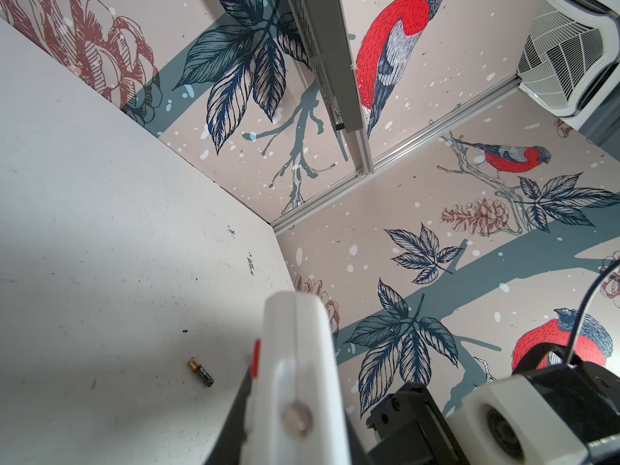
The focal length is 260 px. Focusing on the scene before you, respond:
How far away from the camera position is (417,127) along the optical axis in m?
0.930

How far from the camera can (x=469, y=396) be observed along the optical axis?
0.140 m

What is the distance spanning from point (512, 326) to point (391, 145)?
60.6 cm

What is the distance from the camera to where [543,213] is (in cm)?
78.0

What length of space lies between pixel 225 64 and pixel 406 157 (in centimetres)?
69.3

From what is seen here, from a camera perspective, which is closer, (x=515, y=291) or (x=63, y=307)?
(x=63, y=307)

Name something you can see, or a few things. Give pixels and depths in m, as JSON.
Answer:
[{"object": "white table", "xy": [76, 262], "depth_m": 0.247}, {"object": "remote control", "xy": [297, 362], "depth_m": 0.053}]

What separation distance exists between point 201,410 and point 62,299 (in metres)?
0.198

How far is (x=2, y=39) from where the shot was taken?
10.77 inches

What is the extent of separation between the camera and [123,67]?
42.0 cm

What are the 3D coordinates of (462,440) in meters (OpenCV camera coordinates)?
(0.087, 0.113, 0.164)

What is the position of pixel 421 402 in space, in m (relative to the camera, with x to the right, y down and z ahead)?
(0.074, 0.108, 0.190)

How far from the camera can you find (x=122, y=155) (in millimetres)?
385

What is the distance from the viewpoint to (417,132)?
37.49 inches

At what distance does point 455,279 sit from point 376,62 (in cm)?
59.5

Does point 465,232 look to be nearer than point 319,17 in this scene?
No

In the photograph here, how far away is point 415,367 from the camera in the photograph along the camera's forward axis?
0.778 meters

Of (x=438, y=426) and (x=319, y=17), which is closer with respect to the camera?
(x=438, y=426)
